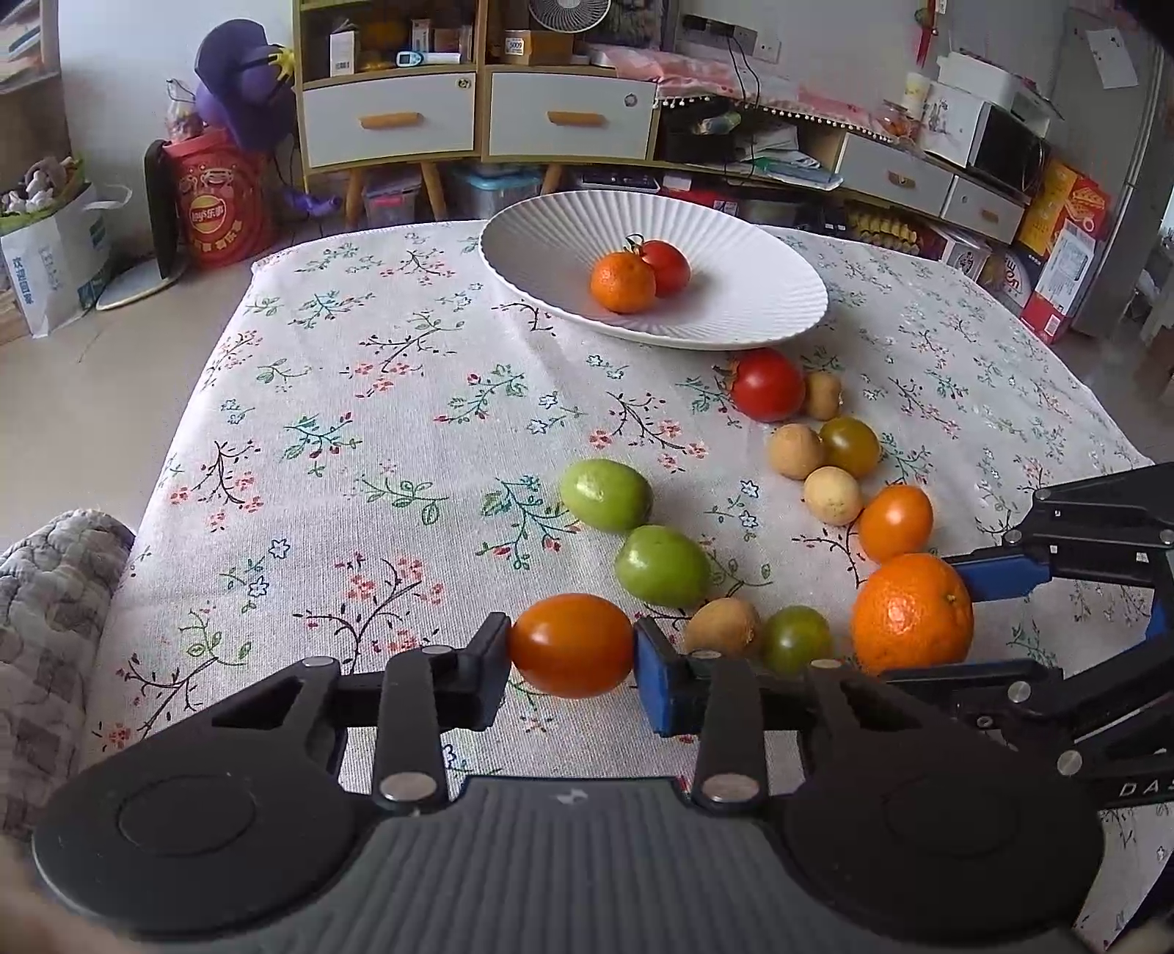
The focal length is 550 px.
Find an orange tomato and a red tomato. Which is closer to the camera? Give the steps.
Orange tomato: at (894, 525), depth ≈ 19.8 cm
Red tomato: at (572, 643), depth ≈ 14.1 cm
Comparison: 14.1 < 19.8
Closer to the camera: red tomato
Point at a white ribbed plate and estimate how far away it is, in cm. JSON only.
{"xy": [752, 293], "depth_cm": 31.9}
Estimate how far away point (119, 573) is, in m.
0.181
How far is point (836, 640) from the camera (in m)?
0.189
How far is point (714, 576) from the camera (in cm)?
20.6
